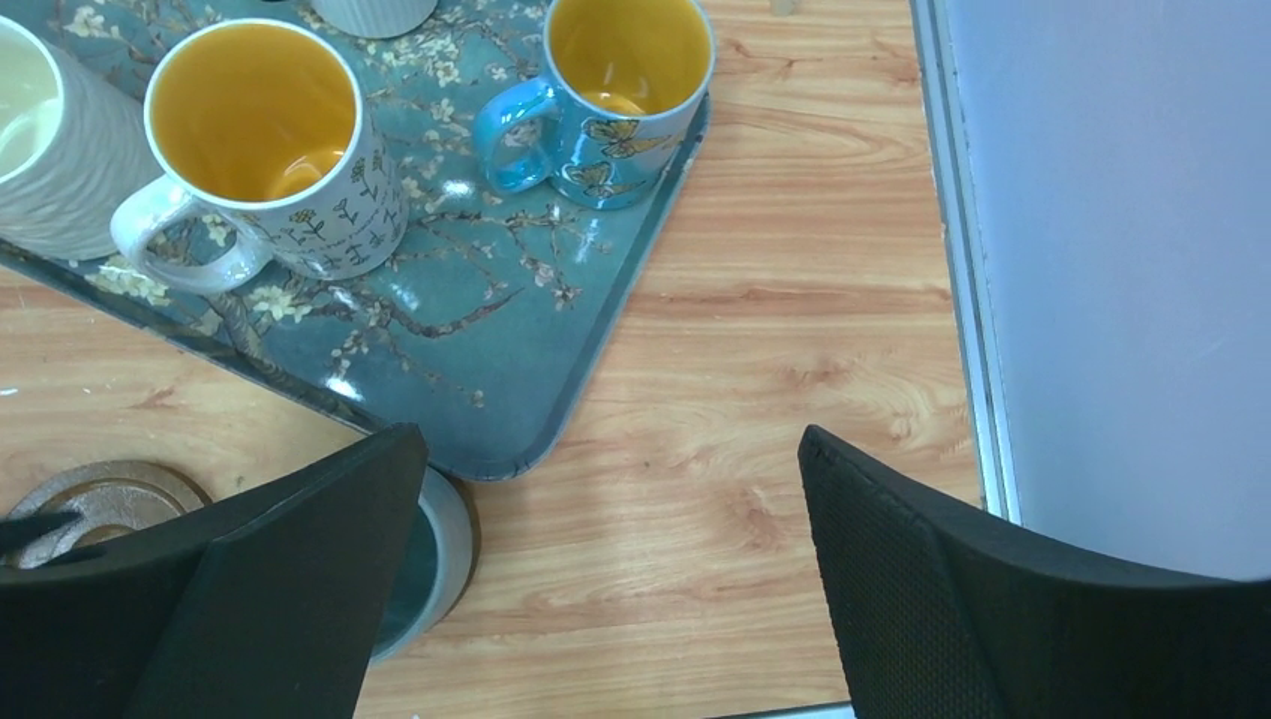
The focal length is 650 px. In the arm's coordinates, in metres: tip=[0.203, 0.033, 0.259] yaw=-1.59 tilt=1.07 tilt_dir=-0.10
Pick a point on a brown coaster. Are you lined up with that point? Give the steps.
Brown coaster: at (129, 495)
Spot straight below the gripper: (565, 469)
Error right in the image ≈ -0.234 m
Error up in the image ≈ -0.015 m
Image right, in the arm's axes = (cos(yaw), sin(yaw)) = (cos(-1.59), sin(-1.59)) = (-0.019, -1.000)
Image up, in the arm's axes = (-sin(yaw), cos(yaw)) = (1.000, -0.019)
Move = error right × image right + error up × image up = -0.234 × (-0.019, -1.000) + (-0.015) × (1.000, -0.019) = (-0.011, 0.234) m
New position = tip + move = (0.203, 0.033) + (-0.011, 0.234) = (0.192, 0.267) m
Length of the move = √((-0.011)² + 0.234²) = 0.234 m
Lined up (within 0.02 m)? 0.234 ≥ 0.02, so no
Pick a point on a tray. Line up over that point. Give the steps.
Tray: at (447, 343)
Spot straight below the gripper: (565, 469)
Error right in the image ≈ -0.072 m
Error up in the image ≈ 0.074 m
Image right, in the arm's axes = (cos(yaw), sin(yaw)) = (cos(-1.59), sin(-1.59)) = (-0.019, -1.000)
Image up, in the arm's axes = (-sin(yaw), cos(yaw)) = (1.000, -0.019)
Move = error right × image right + error up × image up = -0.072 × (-0.019, -1.000) + 0.074 × (1.000, -0.019) = (0.075, 0.071) m
New position = tip + move = (0.203, 0.033) + (0.075, 0.071) = (0.278, 0.104) m
Length of the move = √(0.075² + 0.071²) = 0.103 m
Lined up before the move (within 0.02 m)? 0.103 ≥ 0.02, so no
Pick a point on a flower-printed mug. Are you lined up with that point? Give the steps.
Flower-printed mug: at (267, 143)
Spot straight below the gripper: (565, 469)
Error right in the image ≈ -0.166 m
Error up in the image ≈ 0.170 m
Image right, in the arm's axes = (cos(yaw), sin(yaw)) = (cos(-1.59), sin(-1.59)) = (-0.019, -1.000)
Image up, in the arm's axes = (-sin(yaw), cos(yaw)) = (1.000, -0.019)
Move = error right × image right + error up × image up = -0.166 × (-0.019, -1.000) + 0.170 × (1.000, -0.019) = (0.173, 0.163) m
New position = tip + move = (0.203, 0.033) + (0.173, 0.163) = (0.376, 0.196) m
Length of the move = √(0.173² + 0.163²) = 0.238 m
Lined up (within 0.02 m)? 0.238 ≥ 0.02, so no
